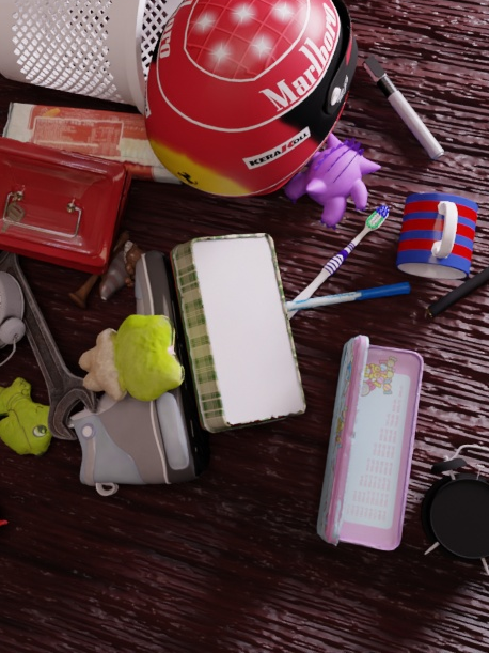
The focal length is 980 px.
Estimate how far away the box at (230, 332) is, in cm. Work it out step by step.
Opposite edges: (217, 236), (253, 425)
Real size across the line of sight ≈ 20.6 cm
Size in pixels = sqrt((253 - 217)^2 + (425 - 236)^2) = 192 px
Distance = focal length * real size / size in pixels = 980 * 20.6 / 192 = 105.1 cm
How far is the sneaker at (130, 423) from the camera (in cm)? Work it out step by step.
Opposite edges: (144, 254), (184, 482)
Real size across the line of sight ≈ 25.7 cm
Size in pixels = sqrt((184 - 144)^2 + (482 - 254)^2) = 231 px
Distance = focal length * real size / size in pixels = 980 * 25.7 / 231 = 109.0 cm
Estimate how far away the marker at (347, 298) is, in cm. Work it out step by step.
Opposite edges: (284, 306), (410, 287)
Real size across the line of sight ≈ 14.0 cm
Size in pixels = sqrt((410 - 284)^2 + (306 - 287)^2) = 127 px
Distance = focal length * real size / size in pixels = 980 * 14.0 / 127 = 108.0 cm
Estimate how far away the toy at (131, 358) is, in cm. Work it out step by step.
Opposite edges: (79, 364), (181, 364)
Real size across the line of sight ≈ 10.7 cm
Size in pixels = 181 - 79 = 102 px
Distance = focal length * real size / size in pixels = 980 * 10.7 / 102 = 102.8 cm
